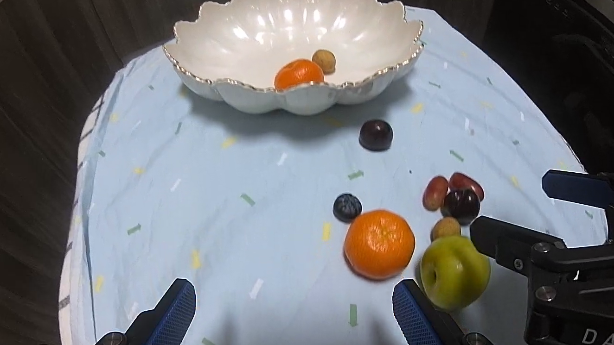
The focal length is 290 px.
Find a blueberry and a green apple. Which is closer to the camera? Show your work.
Blueberry: at (347, 207), depth ≈ 20.1 cm
Green apple: at (455, 272), depth ≈ 14.2 cm
Comparison: 14.2 < 20.1
Answer: green apple
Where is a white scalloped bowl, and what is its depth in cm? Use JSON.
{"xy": [250, 29], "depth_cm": 33.6}
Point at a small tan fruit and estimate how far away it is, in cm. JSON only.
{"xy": [324, 60], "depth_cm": 27.6}
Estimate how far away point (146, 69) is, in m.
0.341
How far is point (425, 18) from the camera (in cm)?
36.5
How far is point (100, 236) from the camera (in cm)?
21.1
